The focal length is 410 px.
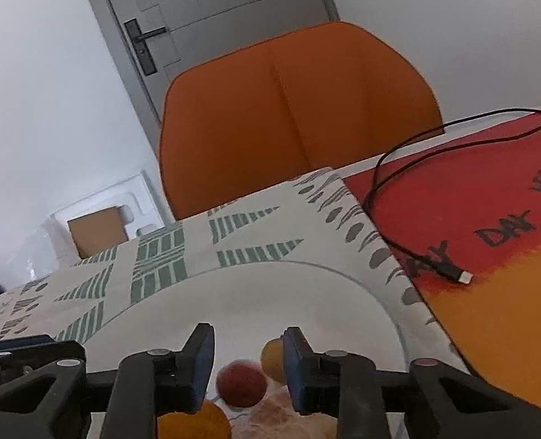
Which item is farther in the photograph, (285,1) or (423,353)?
(285,1)

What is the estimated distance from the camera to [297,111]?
715 millimetres

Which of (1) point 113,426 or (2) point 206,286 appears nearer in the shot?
(1) point 113,426

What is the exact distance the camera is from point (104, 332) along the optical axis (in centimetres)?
25.6

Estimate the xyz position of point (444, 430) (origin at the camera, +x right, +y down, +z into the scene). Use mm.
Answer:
(30, 35, 59)

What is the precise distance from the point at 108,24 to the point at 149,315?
1.488 metres

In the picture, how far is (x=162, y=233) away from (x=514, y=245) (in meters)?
0.360

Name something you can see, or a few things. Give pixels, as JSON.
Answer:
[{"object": "red fruit", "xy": [242, 381]}]

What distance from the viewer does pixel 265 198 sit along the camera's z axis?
45.7cm

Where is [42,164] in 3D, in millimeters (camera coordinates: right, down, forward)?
(-950, -240, 1550)

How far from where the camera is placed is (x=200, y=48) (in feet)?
4.899

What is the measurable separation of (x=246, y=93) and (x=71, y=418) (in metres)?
0.678

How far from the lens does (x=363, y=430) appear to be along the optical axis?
0.207ft

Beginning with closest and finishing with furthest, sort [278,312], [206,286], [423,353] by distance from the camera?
[423,353] < [278,312] < [206,286]

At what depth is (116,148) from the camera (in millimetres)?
1587

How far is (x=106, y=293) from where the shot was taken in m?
0.374

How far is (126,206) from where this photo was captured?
1654 millimetres

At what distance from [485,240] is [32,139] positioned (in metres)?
1.713
